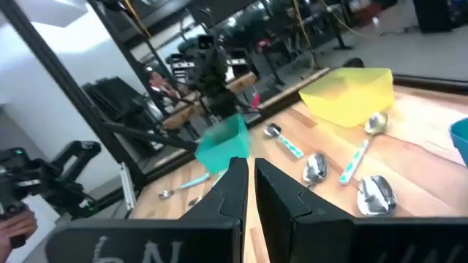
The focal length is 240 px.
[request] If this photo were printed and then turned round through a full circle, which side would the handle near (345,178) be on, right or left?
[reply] right
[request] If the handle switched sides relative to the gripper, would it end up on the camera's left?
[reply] yes
